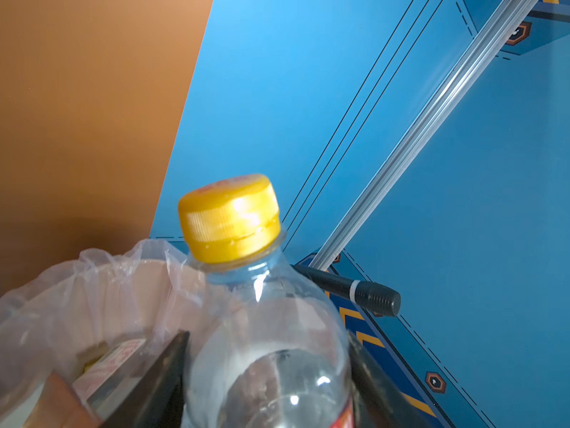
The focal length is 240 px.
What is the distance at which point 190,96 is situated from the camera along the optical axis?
12.95 inches

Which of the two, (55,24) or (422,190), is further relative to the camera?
(422,190)

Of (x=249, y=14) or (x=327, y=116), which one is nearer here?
(x=249, y=14)

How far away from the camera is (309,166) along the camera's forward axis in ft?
1.829

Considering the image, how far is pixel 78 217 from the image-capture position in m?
0.347

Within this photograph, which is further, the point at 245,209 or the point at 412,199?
the point at 412,199

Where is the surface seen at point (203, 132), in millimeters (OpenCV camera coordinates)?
(-132, -122, 371)

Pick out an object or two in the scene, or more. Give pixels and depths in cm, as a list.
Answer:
- bag-lined bin (81, 282): 20.4 cm

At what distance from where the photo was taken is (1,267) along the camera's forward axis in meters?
0.328

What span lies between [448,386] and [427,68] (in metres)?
0.698

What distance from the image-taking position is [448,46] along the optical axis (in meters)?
0.552

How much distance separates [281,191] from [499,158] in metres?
0.491

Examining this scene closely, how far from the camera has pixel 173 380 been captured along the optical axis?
7.2 cm

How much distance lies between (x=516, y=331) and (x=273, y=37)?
0.714 metres

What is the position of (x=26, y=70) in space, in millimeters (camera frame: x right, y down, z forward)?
(-270, -140, 225)

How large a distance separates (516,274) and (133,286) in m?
0.718

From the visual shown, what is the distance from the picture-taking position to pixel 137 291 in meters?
0.253

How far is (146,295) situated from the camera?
261mm
